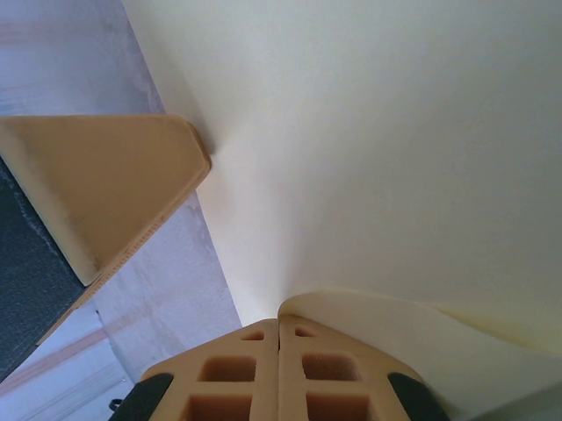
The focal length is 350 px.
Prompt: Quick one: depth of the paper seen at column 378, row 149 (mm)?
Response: 54 millimeters, roughly.

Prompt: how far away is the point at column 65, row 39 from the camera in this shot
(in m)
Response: It's 0.155 meters away.

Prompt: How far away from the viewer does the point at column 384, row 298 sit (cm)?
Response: The point at column 384, row 298 sits about 6.5 centimeters away.

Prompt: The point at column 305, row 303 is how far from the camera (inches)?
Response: I'd estimate 3.4 inches.

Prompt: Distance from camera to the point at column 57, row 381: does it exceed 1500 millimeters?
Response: No

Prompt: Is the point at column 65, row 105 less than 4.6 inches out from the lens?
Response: No

